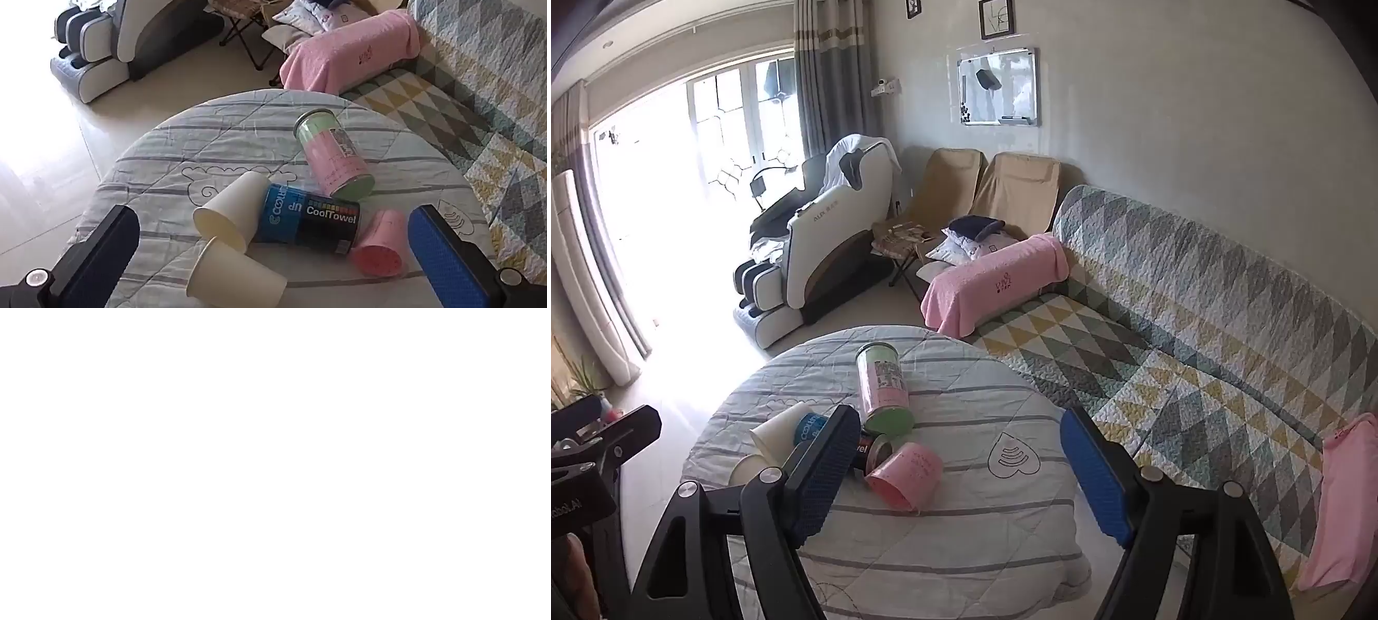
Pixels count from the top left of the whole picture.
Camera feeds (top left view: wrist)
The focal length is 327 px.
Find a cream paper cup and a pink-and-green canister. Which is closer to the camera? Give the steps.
Cream paper cup: at (235, 286), depth ~ 27.5 cm
Pink-and-green canister: at (334, 154), depth ~ 40.4 cm
Compare the depths: 27.5 < 40.4
Closer to the camera: cream paper cup
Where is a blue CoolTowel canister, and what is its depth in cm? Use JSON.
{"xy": [309, 219], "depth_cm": 33.7}
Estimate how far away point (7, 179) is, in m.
1.215
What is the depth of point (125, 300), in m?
0.295
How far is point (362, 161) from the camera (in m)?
0.398
